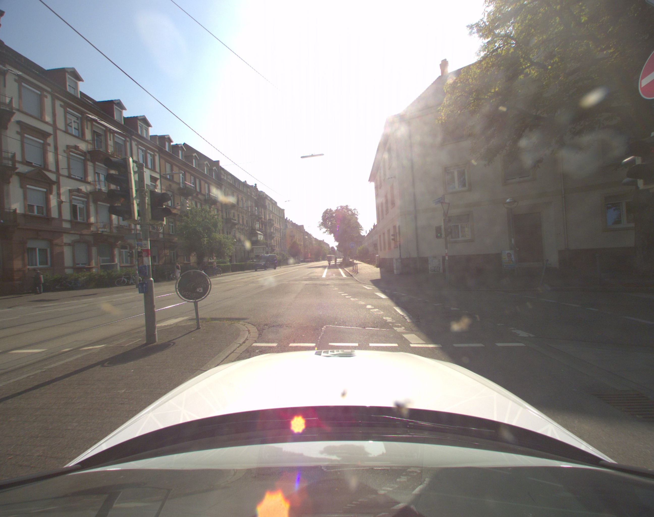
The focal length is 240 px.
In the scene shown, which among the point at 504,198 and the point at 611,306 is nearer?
the point at 611,306

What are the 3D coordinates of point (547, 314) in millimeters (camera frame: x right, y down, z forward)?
(4782, 1249, 5406)

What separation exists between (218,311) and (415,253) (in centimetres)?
1256

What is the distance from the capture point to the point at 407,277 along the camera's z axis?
14.6 metres

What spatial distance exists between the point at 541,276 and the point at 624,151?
9.78 m

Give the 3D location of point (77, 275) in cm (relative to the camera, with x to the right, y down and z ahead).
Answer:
(-1937, 139, 1866)

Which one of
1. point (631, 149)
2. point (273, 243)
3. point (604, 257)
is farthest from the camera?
point (273, 243)

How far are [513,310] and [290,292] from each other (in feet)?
26.4

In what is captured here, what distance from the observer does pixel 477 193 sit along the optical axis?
14410mm

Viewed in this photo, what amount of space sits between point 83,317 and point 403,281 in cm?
1310

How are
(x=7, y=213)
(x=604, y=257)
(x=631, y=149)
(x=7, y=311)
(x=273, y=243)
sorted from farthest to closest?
(x=273, y=243)
(x=7, y=213)
(x=604, y=257)
(x=7, y=311)
(x=631, y=149)

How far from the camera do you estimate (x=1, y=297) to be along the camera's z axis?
50.4ft

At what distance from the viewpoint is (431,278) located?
13.6 meters

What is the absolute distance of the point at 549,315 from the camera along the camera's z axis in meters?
5.31

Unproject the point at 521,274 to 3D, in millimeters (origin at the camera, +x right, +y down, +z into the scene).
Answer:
(9199, 822, 11824)

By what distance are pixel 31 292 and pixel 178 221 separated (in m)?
14.6

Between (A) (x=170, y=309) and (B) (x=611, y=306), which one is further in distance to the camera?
(A) (x=170, y=309)

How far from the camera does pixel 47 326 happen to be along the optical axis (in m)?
6.81

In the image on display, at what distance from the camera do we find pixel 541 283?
9177mm

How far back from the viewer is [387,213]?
21.0 meters

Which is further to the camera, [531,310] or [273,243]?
[273,243]

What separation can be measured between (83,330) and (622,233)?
20510mm

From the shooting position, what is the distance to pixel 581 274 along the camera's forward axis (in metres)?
10.3
